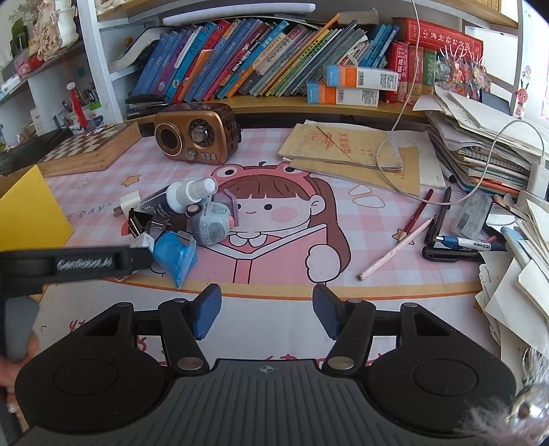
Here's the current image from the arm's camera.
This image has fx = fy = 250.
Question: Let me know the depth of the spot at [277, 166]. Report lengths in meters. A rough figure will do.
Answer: 0.36 meters from the camera.

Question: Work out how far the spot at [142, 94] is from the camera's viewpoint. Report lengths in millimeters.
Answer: Roughly 511 millimeters from the viewpoint.

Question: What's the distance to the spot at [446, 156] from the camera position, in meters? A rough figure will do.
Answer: 0.32 meters, roughly.

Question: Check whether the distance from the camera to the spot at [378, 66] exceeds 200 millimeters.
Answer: Yes

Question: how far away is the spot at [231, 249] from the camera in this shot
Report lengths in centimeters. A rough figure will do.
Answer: Maybe 25 centimeters.

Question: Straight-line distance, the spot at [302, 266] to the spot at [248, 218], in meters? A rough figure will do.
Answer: Looks like 0.09 meters.

